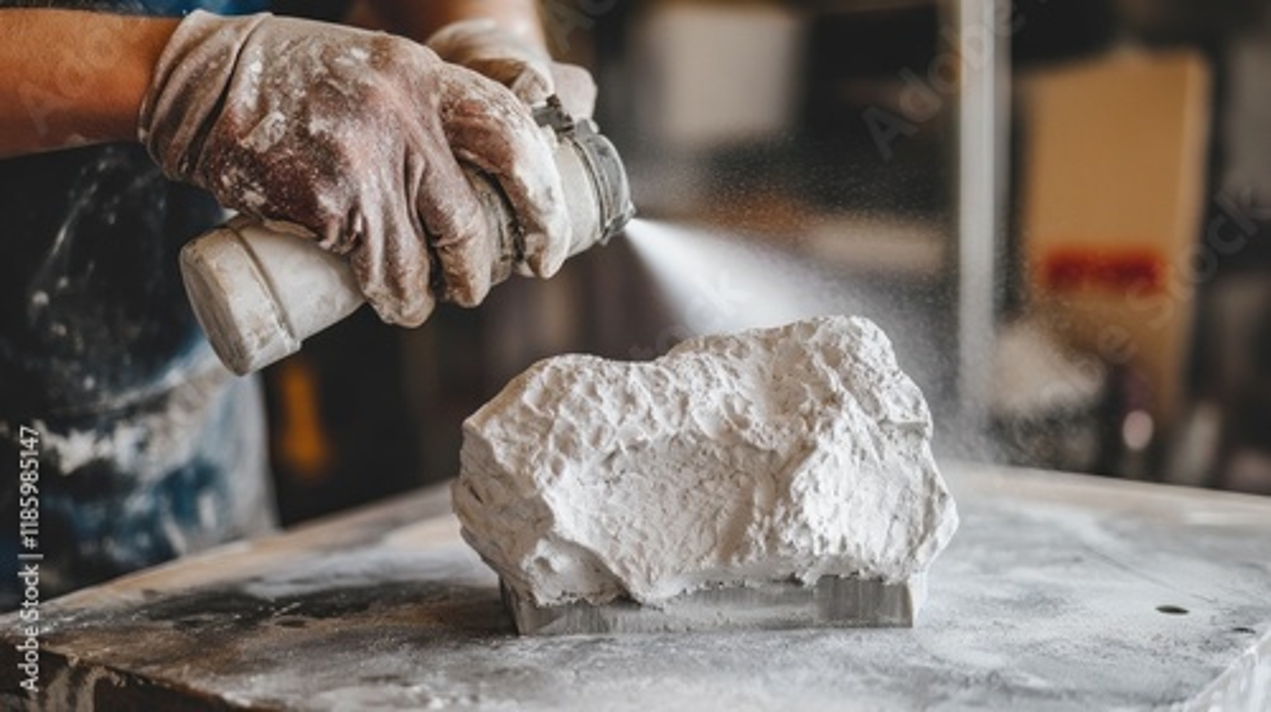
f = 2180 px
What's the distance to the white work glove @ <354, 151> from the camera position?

92.0 centimetres

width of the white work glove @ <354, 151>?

9.4 centimetres

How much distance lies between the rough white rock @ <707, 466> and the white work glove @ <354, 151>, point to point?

20.8 centimetres

